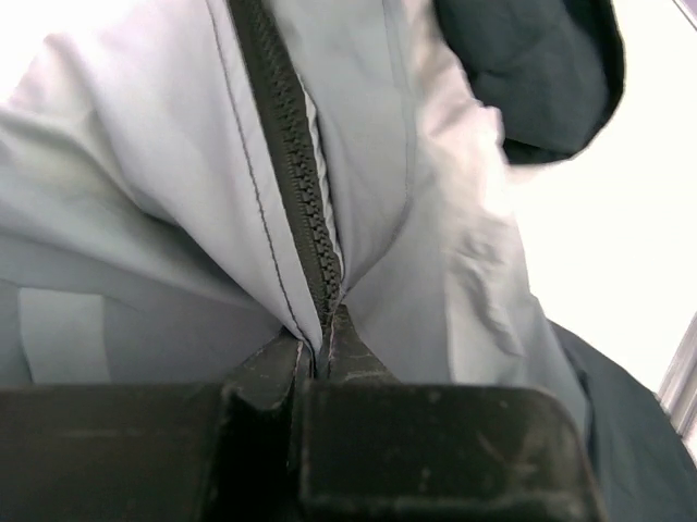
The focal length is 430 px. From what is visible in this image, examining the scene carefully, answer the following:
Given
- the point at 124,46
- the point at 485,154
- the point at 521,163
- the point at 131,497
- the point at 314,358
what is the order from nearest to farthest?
the point at 131,497 < the point at 314,358 < the point at 124,46 < the point at 485,154 < the point at 521,163

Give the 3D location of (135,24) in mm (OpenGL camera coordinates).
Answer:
(-57, 67, -118)

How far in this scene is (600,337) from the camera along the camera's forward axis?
364 millimetres

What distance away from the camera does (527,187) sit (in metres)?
0.358

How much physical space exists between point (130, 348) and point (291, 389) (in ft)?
0.358

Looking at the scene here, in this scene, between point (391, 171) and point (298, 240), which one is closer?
point (298, 240)

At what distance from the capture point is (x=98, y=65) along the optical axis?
0.117 metres

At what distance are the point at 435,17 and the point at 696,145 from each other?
34.2 centimetres

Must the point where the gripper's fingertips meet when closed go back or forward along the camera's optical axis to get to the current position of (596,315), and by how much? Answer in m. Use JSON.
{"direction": "forward", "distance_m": 0.217}

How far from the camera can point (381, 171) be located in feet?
0.445

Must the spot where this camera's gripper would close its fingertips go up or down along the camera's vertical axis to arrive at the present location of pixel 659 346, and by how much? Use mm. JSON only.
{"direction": "down", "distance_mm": 57}

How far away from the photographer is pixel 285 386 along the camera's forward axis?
0.077 m

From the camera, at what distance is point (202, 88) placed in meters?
0.114

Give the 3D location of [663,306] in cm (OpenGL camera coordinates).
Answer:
(30.1, -3.8, -39.3)

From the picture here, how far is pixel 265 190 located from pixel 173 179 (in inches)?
1.04

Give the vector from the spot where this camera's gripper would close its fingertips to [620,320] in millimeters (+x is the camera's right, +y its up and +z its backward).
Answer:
(253, -32, -225)

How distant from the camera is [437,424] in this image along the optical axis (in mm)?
32

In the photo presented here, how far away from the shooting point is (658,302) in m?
0.391

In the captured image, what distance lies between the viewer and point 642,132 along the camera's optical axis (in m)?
0.410

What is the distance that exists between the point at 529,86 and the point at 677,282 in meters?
0.260

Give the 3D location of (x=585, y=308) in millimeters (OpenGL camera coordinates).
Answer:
(210, -37, -363)

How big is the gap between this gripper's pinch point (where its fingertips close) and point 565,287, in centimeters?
28.7

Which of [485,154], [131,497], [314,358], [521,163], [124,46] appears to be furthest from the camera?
[521,163]

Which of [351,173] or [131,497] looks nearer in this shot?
[131,497]

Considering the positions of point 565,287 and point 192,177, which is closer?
point 192,177

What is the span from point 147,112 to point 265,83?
0.112ft

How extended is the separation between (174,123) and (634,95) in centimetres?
46.3
